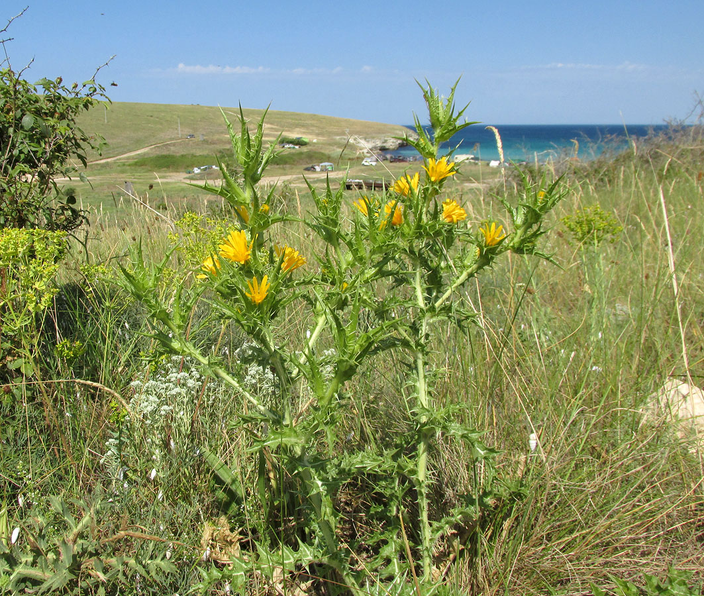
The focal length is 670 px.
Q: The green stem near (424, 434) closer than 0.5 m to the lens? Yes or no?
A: No.
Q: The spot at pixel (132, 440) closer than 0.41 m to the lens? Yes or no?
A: No.
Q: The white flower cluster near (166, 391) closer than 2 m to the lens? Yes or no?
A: Yes.
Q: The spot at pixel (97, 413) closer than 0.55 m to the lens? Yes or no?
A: No.
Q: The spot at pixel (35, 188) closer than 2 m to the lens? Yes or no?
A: Yes.
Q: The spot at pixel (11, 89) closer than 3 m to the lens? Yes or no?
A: Yes.
